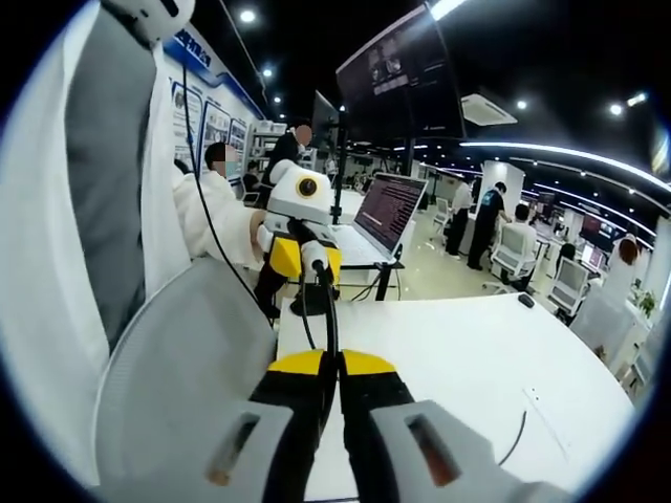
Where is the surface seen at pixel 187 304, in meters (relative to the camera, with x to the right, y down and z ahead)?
(-0.203, 0.071, 0.250)

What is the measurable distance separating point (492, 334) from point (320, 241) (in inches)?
26.05

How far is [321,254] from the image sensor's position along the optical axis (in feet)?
0.58

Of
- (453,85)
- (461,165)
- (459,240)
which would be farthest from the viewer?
(461,165)

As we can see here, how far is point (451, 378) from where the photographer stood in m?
0.39

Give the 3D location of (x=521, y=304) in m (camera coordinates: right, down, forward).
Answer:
(0.862, 0.238, 0.725)

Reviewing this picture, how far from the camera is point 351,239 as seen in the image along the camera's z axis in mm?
757

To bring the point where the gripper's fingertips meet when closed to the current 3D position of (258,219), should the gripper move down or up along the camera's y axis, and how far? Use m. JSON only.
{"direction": "up", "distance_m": 0.111}

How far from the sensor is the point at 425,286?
2.50 metres

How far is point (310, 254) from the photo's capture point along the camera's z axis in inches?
6.95

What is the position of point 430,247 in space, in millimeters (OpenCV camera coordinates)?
(1860, -98, 4006)

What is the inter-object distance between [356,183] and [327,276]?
16.045 feet

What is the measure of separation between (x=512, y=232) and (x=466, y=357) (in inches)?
93.63

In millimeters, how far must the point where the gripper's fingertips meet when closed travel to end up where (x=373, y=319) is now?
497

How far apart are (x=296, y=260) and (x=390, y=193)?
1.973 feet

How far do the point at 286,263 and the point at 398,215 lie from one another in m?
0.51

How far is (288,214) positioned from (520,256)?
2762 millimetres

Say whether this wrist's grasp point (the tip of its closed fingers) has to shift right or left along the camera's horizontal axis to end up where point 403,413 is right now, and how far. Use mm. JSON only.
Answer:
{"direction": "right", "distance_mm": 18}

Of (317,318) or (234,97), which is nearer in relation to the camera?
(317,318)

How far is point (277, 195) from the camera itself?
26.0 centimetres

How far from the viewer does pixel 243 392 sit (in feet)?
0.94

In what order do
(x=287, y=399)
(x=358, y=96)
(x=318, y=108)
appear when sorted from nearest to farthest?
(x=287, y=399), (x=358, y=96), (x=318, y=108)

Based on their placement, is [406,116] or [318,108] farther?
[318,108]

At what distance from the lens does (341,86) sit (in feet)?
2.39

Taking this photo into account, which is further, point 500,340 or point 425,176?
point 425,176

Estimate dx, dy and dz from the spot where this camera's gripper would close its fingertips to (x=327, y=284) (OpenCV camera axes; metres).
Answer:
(-0.009, -0.040, 0.029)

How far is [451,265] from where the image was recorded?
3.24 meters
